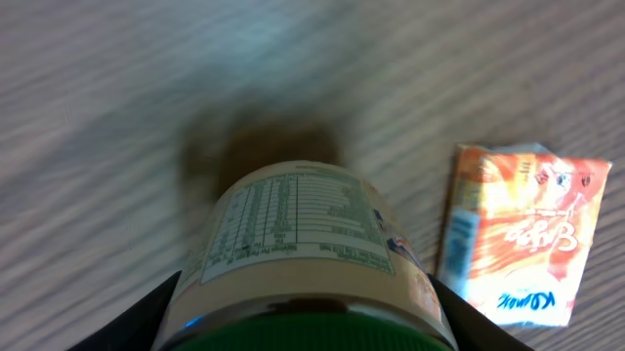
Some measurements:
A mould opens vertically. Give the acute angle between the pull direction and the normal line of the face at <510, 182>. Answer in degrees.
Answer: 3
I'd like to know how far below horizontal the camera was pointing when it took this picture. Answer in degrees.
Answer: 76
